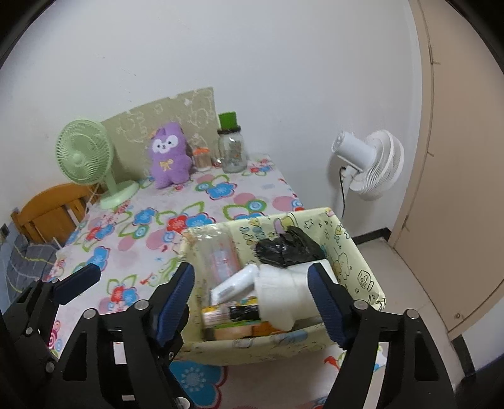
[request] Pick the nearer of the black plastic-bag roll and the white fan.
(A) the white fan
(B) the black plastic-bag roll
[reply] B
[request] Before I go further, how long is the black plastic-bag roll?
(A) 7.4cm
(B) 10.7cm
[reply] A
